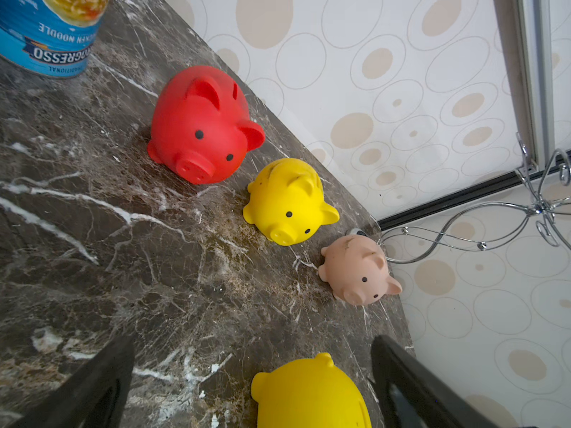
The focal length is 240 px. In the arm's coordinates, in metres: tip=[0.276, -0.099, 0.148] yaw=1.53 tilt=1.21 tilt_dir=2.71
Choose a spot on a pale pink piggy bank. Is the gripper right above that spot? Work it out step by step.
Pale pink piggy bank: at (354, 269)
Spot straight below the gripper: (117, 364)
Error right in the picture ≈ 0.302 m
Error up in the picture ≈ 0.127 m
Picture right, in the arm's axes = (cos(yaw), sin(yaw)) = (cos(1.53), sin(1.53)) = (0.041, 0.999)
Picture up, in the arm's axes = (-sin(yaw), cos(yaw)) = (-0.999, 0.041)
Move = error right × picture right + error up × picture up = 0.302 × (0.041, 0.999) + 0.127 × (-0.999, 0.041) = (-0.114, 0.307) m
Goal = tip + move = (0.276, -0.099) + (-0.114, 0.307) = (0.162, 0.208) m
Distance to move = √((-0.114)² + 0.307²) = 0.327 m
Lined up (within 0.02 m)? 0.327 ≥ 0.02, so no
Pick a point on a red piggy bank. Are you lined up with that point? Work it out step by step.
Red piggy bank: at (204, 134)
Spot straight below the gripper: (117, 364)
Error right in the picture ≈ -0.002 m
Error up in the picture ≈ 0.163 m
Picture right, in the arm's axes = (cos(yaw), sin(yaw)) = (cos(1.53), sin(1.53)) = (0.041, 0.999)
Picture up, in the arm's axes = (-sin(yaw), cos(yaw)) = (-0.999, 0.041)
Move = error right × picture right + error up × picture up = -0.002 × (0.041, 0.999) + 0.163 × (-0.999, 0.041) = (-0.163, 0.005) m
Goal = tip + move = (0.276, -0.099) + (-0.163, 0.005) = (0.113, -0.094) m
Distance to move = √((-0.163)² + 0.005²) = 0.163 m
Lined up (within 0.02 m)? 0.163 ≥ 0.02, so no
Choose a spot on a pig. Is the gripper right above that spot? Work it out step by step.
Pig: at (287, 210)
Spot straight below the gripper: (117, 364)
Error right in the picture ≈ 0.127 m
Error up in the picture ≈ 0.150 m
Picture right, in the arm's axes = (cos(yaw), sin(yaw)) = (cos(1.53), sin(1.53)) = (0.041, 0.999)
Picture up, in the arm's axes = (-sin(yaw), cos(yaw)) = (-0.999, 0.041)
Move = error right × picture right + error up × picture up = 0.127 × (0.041, 0.999) + 0.150 × (-0.999, 0.041) = (-0.145, 0.133) m
Goal = tip + move = (0.276, -0.099) + (-0.145, 0.133) = (0.131, 0.034) m
Distance to move = √((-0.145)² + 0.133²) = 0.197 m
Lined up (within 0.02 m)? 0.197 ≥ 0.02, so no
